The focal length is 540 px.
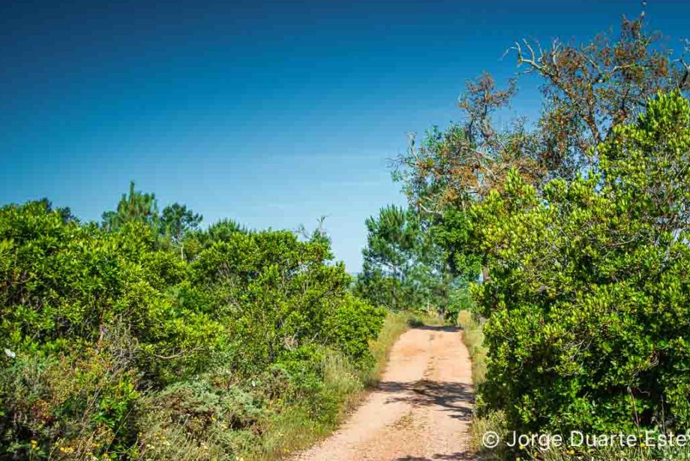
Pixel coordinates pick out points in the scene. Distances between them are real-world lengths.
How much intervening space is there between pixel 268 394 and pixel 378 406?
3989 mm

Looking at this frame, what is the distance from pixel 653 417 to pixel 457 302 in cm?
3484

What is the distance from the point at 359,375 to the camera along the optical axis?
57.4 ft

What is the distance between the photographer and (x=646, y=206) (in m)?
6.33

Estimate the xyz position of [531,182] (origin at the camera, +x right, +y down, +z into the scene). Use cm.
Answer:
(500, -129, 1439)

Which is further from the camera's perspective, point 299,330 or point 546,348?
point 299,330

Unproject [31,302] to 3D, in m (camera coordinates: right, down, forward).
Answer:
(-4.27, 0.98, 7.46)

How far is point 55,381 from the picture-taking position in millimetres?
6433

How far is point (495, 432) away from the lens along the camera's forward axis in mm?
10064

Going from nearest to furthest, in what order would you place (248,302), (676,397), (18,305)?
(676,397), (18,305), (248,302)

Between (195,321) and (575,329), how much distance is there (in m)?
6.24

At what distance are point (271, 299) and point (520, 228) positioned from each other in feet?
26.6

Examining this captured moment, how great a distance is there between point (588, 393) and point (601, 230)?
6.24 feet

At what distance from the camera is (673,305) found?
540cm

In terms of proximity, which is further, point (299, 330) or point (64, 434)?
point (299, 330)

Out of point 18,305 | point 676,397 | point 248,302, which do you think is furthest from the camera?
point 248,302

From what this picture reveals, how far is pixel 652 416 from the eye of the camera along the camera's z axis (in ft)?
19.6

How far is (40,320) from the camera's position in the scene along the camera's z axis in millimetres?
7251

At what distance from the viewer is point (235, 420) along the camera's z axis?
10.7 metres

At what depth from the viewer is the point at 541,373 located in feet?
21.0

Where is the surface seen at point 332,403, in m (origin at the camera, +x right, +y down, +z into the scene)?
(-0.30, 4.29, 13.37)

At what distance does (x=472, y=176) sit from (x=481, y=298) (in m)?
9.64
